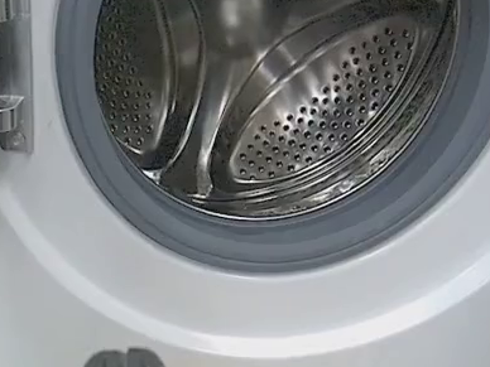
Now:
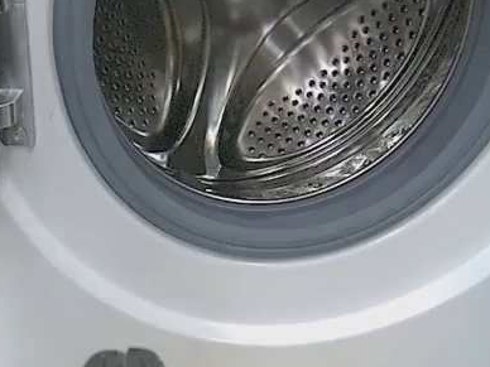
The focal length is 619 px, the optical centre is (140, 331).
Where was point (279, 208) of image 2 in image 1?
[269, 225]
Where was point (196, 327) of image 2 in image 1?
[185, 337]
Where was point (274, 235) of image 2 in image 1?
[262, 249]
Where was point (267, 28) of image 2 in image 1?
[261, 54]
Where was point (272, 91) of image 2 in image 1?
[264, 115]
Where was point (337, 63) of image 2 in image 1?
[328, 92]
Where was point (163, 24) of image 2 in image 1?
[161, 46]
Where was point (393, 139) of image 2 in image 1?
[378, 166]
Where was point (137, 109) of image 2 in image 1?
[132, 127]
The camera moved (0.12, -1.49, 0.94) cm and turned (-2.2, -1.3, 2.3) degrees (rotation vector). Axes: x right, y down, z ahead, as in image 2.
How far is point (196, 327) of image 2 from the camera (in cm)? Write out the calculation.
In image 1: (185, 337)
Lens distortion: small
Corrected for the turn = (185, 337) rotated by (2.2, 1.3, -2.3) degrees = (199, 311)
Parallax in y = 311 - 327 = -16 px
Pixels from centre = 311 - 331 = -20 px
Depth = (focal length * move down - pixels from centre * move ahead) / parallax = (619 * (-1.49) - (-20) * 0.94) / (-16) = (-922.31 - (-18.8)) / (-16) = -903.51 / (-16) = 56.5 cm
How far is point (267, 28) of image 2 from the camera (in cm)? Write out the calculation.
In image 1: (261, 54)
Lens distortion: small
Corrected for the turn = (261, 54) rotated by (2.2, 1.3, -2.3) degrees = (266, 19)
Parallax in y = 19 - 28 = -9 px, too small to triangulate
Depth by eye ~ 76.7 cm
